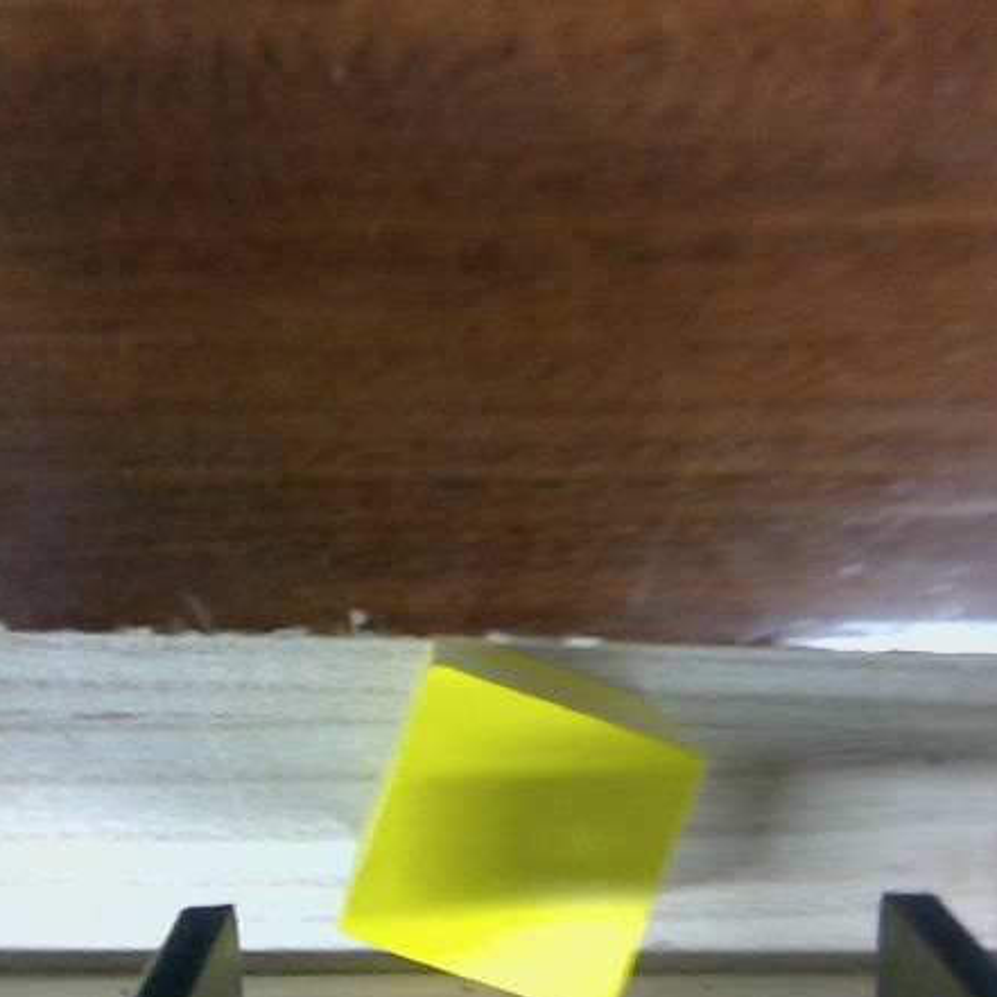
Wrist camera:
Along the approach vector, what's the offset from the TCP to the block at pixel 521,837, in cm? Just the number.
2.9
